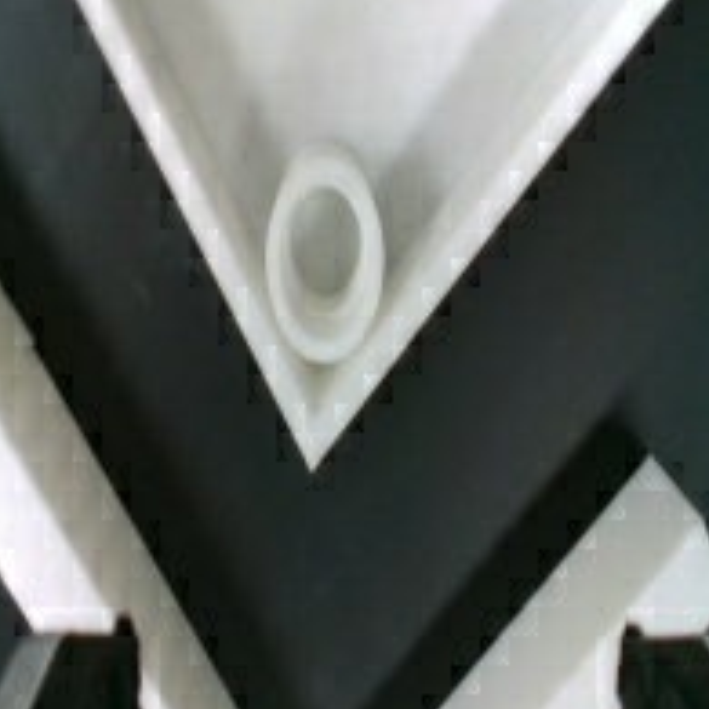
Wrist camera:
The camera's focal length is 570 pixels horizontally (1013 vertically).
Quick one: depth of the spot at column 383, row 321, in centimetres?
15.9

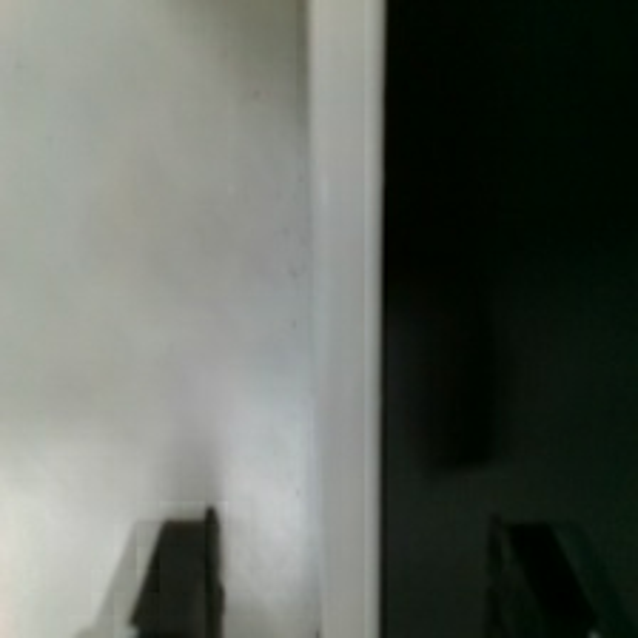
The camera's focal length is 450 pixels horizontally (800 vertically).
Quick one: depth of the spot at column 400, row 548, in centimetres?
9.5

